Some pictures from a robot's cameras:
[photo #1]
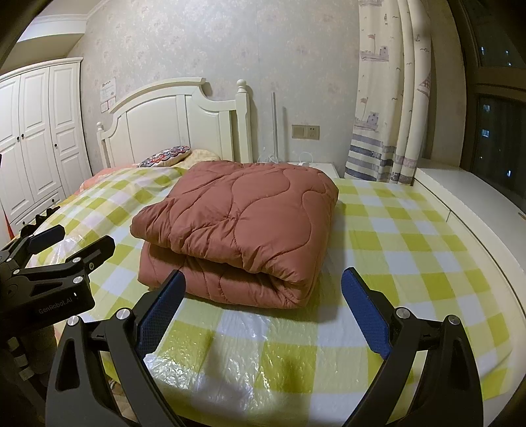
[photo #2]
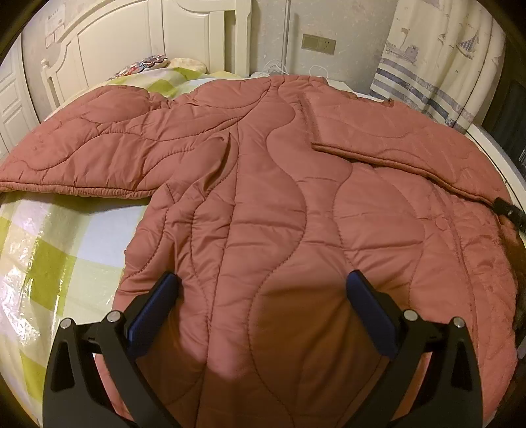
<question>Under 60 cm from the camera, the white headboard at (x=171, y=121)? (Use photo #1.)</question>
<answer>No</answer>
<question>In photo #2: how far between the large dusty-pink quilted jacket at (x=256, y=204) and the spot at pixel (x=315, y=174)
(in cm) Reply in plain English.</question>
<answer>Estimated: 5.7 cm.</answer>
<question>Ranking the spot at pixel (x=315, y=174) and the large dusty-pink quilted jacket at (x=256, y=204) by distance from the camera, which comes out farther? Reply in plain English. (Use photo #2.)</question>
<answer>That would be the spot at pixel (x=315, y=174).</answer>
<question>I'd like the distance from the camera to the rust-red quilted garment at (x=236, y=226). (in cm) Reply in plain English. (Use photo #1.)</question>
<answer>About 21.4 cm.</answer>
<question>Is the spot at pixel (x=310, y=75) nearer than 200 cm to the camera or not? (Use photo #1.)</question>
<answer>Yes</answer>
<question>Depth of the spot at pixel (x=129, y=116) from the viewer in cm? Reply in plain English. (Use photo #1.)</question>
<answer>Looks like 127.4 cm.</answer>
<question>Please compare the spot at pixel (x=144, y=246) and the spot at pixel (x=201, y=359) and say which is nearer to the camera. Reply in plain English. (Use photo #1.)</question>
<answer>The spot at pixel (x=201, y=359), it seems.</answer>
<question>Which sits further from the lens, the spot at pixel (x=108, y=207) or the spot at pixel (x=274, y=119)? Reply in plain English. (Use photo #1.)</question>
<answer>That would be the spot at pixel (x=274, y=119).</answer>
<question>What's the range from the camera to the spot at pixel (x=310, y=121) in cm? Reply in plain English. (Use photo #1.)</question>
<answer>Approximately 115.7 cm.</answer>
